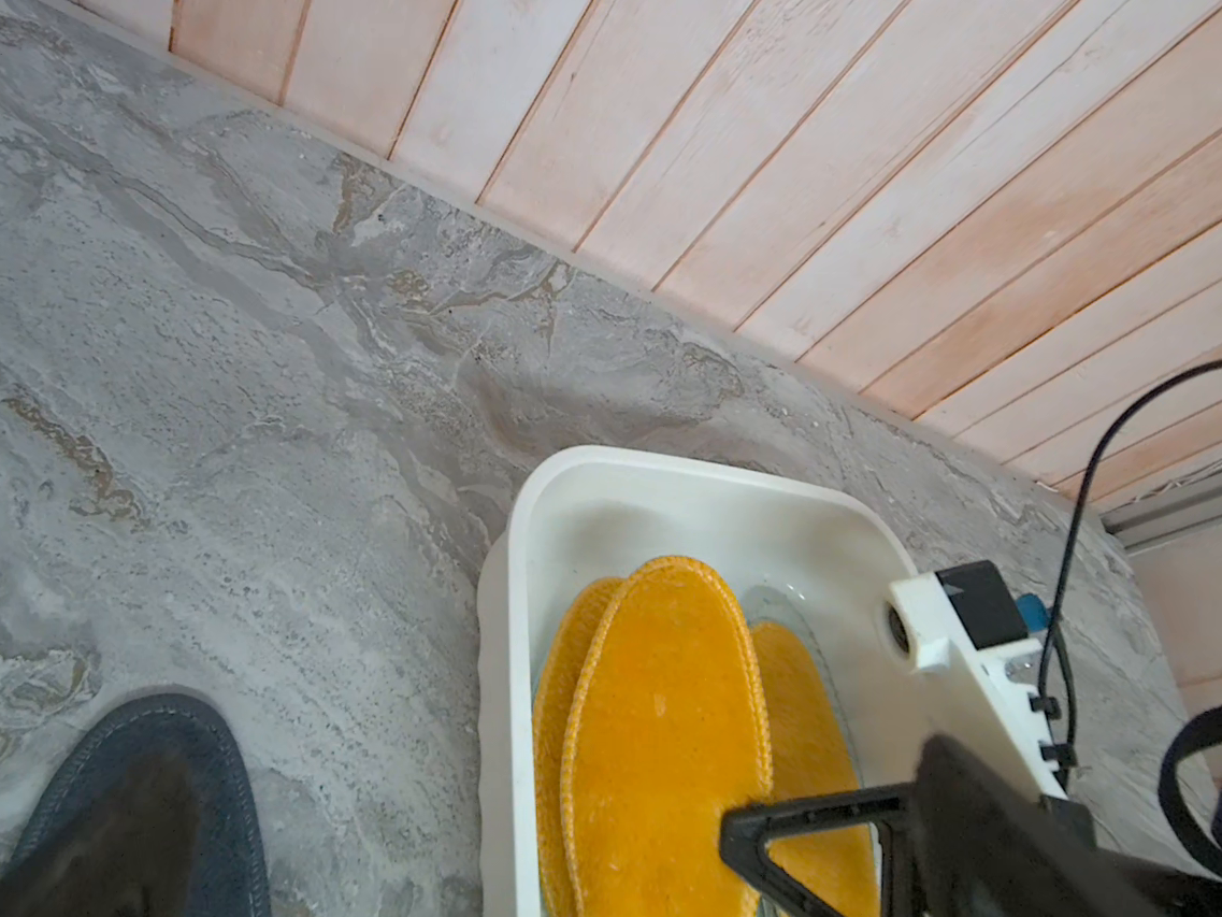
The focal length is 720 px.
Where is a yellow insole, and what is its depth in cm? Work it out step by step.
Position in the image: (670, 756)
Edge pixels: (562, 776), (772, 776)
Apparent span = 772 - 562 = 210 px
Real span: about 8.2 cm
Distance = focal length * real span / apparent span = 720 * 8.2 / 210 = 28.1 cm
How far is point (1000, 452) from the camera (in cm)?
64.8
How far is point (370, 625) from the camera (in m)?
0.306
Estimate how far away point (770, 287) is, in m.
0.527
